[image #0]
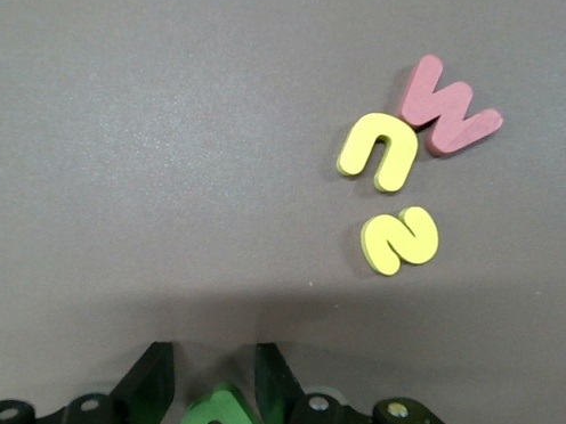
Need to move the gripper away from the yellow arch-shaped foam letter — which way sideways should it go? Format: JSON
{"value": "left"}
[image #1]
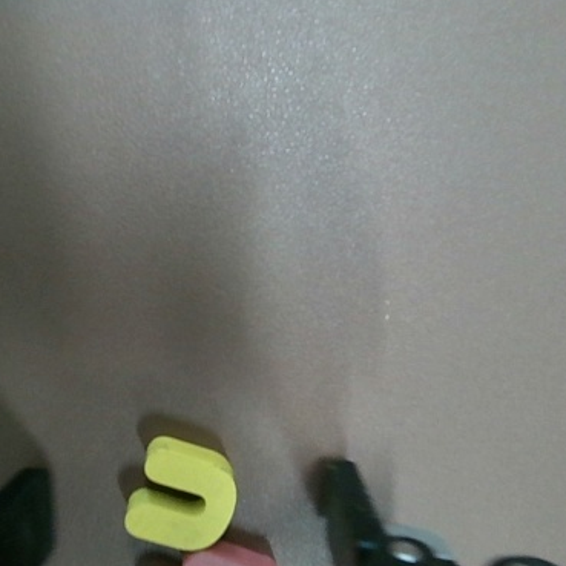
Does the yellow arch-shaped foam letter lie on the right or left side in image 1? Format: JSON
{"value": "left"}
